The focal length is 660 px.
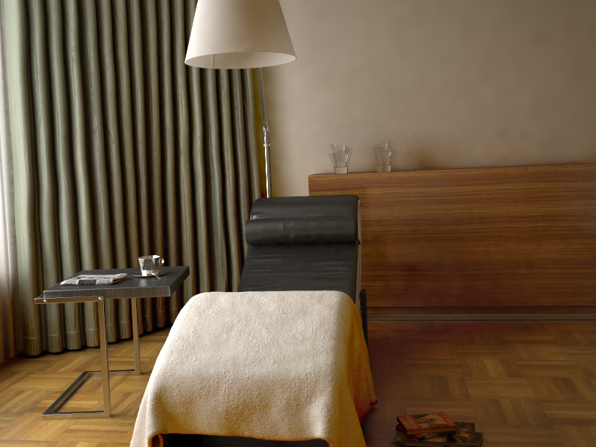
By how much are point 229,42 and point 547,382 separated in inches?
77.0

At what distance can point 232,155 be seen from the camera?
420cm

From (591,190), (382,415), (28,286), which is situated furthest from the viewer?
(591,190)

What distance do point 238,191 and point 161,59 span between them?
0.96m

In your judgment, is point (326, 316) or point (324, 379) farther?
point (326, 316)

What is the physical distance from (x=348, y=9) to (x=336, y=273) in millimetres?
2018

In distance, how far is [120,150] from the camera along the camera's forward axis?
3.83 meters

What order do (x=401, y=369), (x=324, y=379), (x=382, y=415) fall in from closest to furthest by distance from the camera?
1. (x=324, y=379)
2. (x=382, y=415)
3. (x=401, y=369)

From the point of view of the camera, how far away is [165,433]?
2.06 metres

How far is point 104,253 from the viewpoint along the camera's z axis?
3.72 meters

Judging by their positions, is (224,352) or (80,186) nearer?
(224,352)

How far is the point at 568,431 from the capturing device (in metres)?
2.43

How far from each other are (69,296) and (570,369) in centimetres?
221

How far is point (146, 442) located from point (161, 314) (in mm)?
2003

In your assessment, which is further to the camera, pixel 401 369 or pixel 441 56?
pixel 441 56

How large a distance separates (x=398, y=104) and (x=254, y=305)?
7.86 feet

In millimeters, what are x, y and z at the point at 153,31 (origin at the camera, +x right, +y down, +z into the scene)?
(-854, -1139, 3859)

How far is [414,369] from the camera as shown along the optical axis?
124 inches

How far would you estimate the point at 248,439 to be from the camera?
2.45 m

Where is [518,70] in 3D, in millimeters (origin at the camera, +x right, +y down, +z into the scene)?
(1406, -980, 4236)

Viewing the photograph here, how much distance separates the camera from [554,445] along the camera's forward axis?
2.32 metres

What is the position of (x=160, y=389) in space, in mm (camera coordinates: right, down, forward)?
(-425, 511, 2078)

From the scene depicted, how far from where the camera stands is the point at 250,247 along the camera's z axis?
3.45 m
